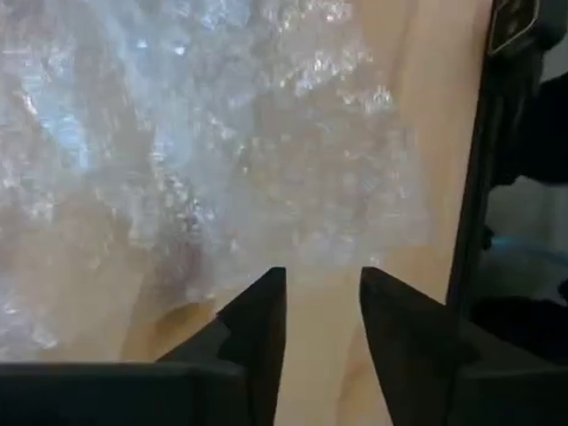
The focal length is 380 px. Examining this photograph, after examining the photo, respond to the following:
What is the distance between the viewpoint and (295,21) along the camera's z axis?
0.28 m

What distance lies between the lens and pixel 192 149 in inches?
10.13

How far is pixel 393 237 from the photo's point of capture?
0.27 meters

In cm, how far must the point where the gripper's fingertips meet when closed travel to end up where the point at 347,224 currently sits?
16.0

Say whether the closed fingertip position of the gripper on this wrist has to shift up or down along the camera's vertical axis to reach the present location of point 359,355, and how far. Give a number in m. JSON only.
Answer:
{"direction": "down", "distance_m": 0.075}

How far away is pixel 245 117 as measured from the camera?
266mm

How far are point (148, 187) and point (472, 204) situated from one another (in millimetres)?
228

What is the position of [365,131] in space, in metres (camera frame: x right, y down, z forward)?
(0.059, -0.059, 0.277)

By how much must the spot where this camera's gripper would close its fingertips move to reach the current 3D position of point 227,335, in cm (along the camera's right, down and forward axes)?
(-2.1, 0.1, -4.3)

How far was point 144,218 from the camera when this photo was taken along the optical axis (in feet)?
0.81

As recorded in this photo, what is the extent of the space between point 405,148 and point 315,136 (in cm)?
6.8

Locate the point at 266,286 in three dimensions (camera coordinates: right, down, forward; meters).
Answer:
(-0.004, 0.017, 0.089)

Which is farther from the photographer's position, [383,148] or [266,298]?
[383,148]

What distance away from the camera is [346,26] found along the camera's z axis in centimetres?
28.8

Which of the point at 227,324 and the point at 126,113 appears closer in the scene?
the point at 227,324

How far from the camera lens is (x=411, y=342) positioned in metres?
0.07

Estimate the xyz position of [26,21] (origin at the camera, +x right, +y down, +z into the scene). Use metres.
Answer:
(-0.170, -0.126, 0.254)

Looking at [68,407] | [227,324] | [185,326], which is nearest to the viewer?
[68,407]

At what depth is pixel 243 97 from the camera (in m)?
0.27

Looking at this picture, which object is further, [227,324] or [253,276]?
[253,276]

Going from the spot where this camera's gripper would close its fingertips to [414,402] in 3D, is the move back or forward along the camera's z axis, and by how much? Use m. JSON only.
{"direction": "back", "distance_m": 0.038}

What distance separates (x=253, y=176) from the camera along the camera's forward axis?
0.26 metres

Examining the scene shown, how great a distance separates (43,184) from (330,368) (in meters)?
0.22

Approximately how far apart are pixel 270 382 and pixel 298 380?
0.616 ft

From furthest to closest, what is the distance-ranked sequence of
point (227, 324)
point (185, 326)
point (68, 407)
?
point (185, 326) > point (227, 324) > point (68, 407)

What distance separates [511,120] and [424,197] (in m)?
0.10

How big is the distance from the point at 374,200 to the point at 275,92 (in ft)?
0.34
